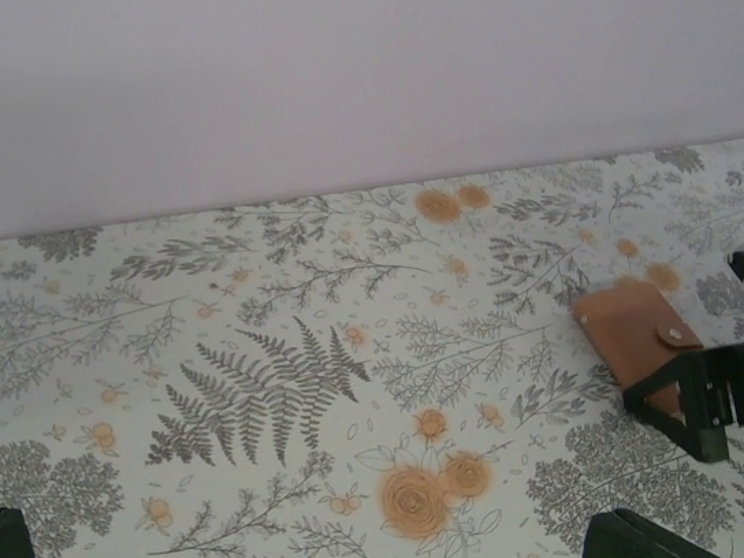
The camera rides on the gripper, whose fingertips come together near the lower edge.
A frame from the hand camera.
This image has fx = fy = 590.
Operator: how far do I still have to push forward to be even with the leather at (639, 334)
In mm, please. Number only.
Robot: 336
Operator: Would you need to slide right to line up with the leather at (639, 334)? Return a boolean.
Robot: True
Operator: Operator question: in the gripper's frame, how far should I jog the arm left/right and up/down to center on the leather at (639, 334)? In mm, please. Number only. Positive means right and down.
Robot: (254, 123)
